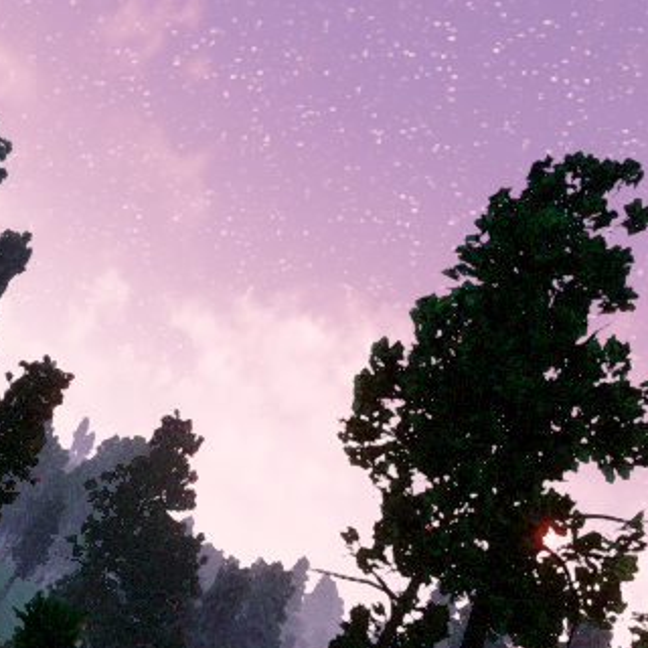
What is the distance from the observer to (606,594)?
23.8 meters

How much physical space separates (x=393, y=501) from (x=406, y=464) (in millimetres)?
5503

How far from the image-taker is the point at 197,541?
253ft

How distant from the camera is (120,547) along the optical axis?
245 ft

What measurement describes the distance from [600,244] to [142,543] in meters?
61.3

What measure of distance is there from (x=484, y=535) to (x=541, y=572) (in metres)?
4.89

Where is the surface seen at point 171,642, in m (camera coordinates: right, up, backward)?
(-17.04, -35.49, -68.36)

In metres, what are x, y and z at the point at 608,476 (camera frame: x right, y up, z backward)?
(12.76, -7.16, -31.64)

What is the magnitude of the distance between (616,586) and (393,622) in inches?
375

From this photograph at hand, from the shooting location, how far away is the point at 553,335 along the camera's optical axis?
2876 centimetres

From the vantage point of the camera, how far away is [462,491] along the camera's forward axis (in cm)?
2860

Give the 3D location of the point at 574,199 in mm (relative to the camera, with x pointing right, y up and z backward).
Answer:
(14222, 7089, -40861)

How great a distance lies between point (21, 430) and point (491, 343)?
3738 cm

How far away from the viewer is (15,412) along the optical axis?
47.7 meters

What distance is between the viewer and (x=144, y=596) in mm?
72877

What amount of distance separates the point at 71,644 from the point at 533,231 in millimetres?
27588

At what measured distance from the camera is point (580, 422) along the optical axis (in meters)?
31.5

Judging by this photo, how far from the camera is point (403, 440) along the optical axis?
29774 millimetres
